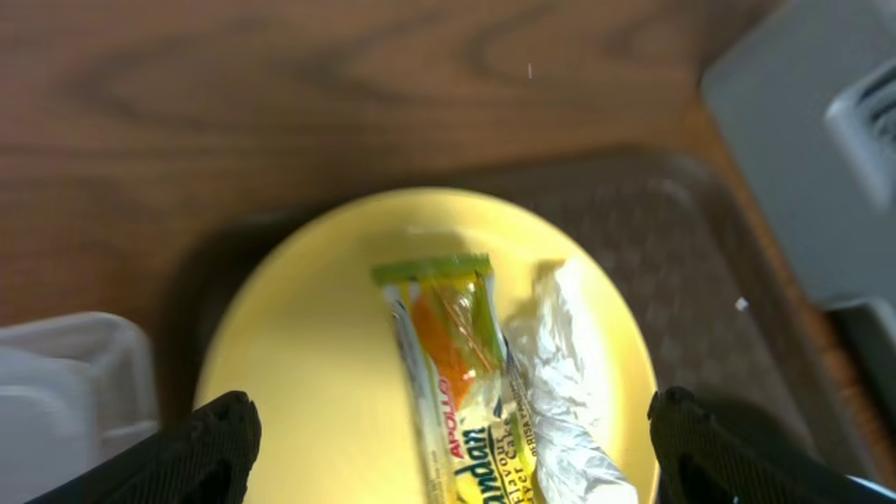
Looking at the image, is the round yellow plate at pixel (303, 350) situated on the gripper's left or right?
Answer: left
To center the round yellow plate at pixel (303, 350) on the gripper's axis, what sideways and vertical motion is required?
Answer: 6.1 cm to the left, 4.7 cm down
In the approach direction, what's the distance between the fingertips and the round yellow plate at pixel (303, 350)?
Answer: around 8.0 cm
